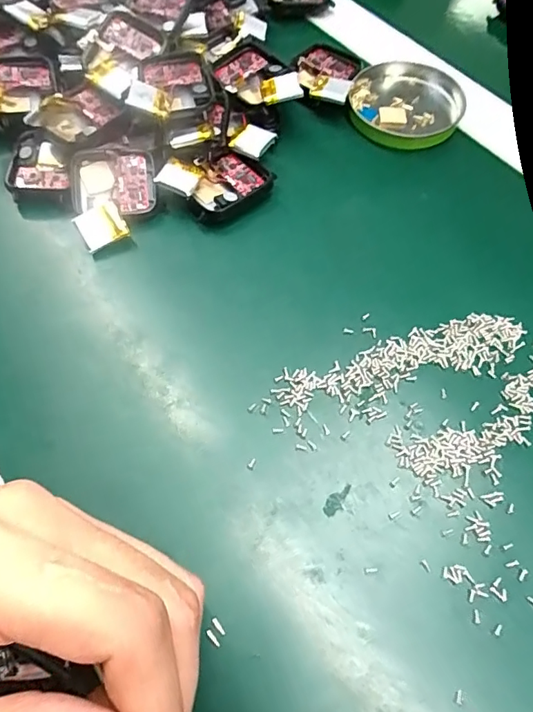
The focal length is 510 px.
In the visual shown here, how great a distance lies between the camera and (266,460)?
0.21 m

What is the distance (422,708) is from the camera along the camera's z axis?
16.8cm

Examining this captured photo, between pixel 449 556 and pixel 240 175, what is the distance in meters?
0.20

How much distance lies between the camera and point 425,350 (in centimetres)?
22.8

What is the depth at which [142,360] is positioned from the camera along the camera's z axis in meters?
0.23

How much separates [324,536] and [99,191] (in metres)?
0.20

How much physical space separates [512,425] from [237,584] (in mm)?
127

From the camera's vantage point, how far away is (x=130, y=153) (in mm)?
262

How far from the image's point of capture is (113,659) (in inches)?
4.29

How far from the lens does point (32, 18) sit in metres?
0.28

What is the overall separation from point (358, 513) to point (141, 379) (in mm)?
106

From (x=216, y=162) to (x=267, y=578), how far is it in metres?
0.20

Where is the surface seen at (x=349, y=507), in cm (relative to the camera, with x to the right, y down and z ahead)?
(3.2, 5.8, 19.7)

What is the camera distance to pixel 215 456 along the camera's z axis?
0.21 metres

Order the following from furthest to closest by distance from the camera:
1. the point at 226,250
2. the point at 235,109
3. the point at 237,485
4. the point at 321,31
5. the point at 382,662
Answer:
the point at 321,31 > the point at 235,109 > the point at 226,250 > the point at 237,485 > the point at 382,662

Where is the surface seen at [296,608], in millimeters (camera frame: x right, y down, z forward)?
(11, 89, 181)

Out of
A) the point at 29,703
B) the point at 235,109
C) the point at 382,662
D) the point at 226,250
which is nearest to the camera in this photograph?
the point at 29,703

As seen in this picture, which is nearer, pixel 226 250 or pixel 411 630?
pixel 411 630

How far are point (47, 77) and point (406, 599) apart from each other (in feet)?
1.04

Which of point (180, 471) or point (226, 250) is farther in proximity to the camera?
point (226, 250)

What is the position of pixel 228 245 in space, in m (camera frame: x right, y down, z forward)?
(-0.019, -0.056, 0.260)

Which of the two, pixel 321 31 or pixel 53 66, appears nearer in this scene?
pixel 53 66

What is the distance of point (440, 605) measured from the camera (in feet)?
0.59
